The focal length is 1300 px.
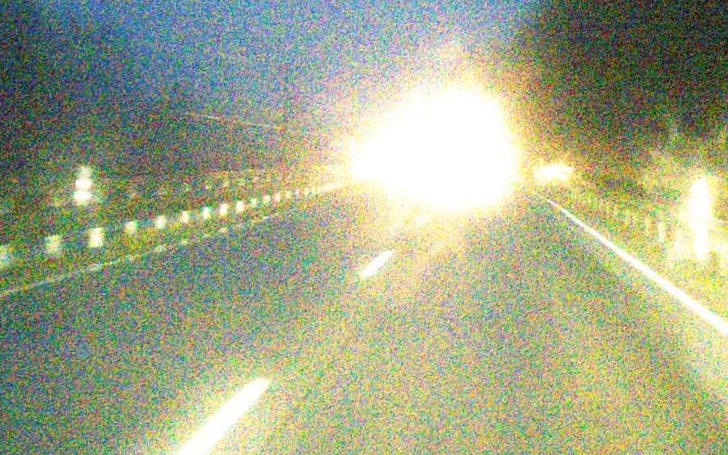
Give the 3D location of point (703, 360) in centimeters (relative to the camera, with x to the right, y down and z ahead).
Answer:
(242, 92, 920)

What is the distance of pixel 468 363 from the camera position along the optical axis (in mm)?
9094

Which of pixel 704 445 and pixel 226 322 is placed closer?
pixel 704 445

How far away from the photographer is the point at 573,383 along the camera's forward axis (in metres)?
8.53

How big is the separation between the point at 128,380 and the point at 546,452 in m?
3.29

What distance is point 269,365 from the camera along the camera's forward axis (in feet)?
29.7

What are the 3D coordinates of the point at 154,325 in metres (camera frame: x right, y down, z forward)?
(-1.78, 0.79, 11.57)

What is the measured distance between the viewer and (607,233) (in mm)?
24361

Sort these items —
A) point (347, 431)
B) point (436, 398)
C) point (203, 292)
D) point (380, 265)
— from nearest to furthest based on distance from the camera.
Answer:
point (347, 431) → point (436, 398) → point (203, 292) → point (380, 265)

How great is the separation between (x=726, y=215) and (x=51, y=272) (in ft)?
37.1

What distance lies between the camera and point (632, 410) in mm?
7581

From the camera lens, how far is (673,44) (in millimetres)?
44046

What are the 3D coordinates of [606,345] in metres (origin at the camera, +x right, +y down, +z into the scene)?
(1.88, 0.88, 10.06)

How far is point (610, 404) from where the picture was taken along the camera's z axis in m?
7.95

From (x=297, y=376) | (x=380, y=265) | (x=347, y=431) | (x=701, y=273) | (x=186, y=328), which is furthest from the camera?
(x=380, y=265)

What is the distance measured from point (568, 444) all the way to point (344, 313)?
5565 mm

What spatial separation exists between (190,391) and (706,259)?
1083 cm

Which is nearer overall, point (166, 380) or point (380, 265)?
point (166, 380)

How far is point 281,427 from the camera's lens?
7149mm

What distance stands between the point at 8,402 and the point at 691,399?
4072 millimetres

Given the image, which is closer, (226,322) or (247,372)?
(247,372)

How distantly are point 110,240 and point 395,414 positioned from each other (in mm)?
14187

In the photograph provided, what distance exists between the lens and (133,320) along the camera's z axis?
11.6 m
